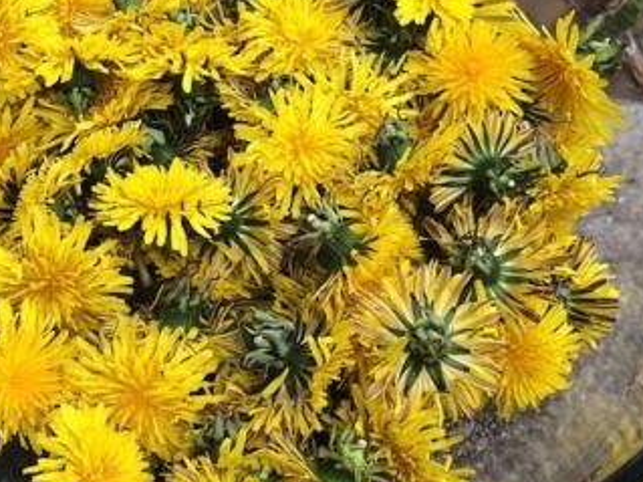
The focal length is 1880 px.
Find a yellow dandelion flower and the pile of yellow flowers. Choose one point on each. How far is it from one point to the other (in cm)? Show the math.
Yellow dandelion flower: pixel (430, 339), depth: about 45.0 cm
Pile of yellow flowers: pixel (261, 228), depth: about 47.5 cm
Offset in the image plane: about 4.8 cm
Depth offset = 47.5 - 45.0 = 2.5 cm
Distance = sqrt(offset in the image plane^2 + depth offset^2) = sqrt(4.8^2 + 2.5^2) = 5.4 cm
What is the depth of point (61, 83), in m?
0.480
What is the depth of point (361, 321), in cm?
45.8
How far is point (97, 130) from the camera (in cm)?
47.6
